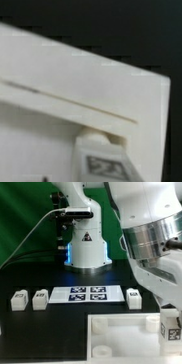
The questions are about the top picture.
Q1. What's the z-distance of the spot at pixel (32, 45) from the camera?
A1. 12.7 cm

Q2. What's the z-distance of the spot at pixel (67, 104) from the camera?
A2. 12.9 cm

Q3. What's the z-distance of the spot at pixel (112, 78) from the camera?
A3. 13.1 cm

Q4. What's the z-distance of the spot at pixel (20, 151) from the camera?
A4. 15.2 cm

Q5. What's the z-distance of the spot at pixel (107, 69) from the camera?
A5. 13.1 cm

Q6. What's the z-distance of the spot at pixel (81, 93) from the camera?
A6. 13.0 cm

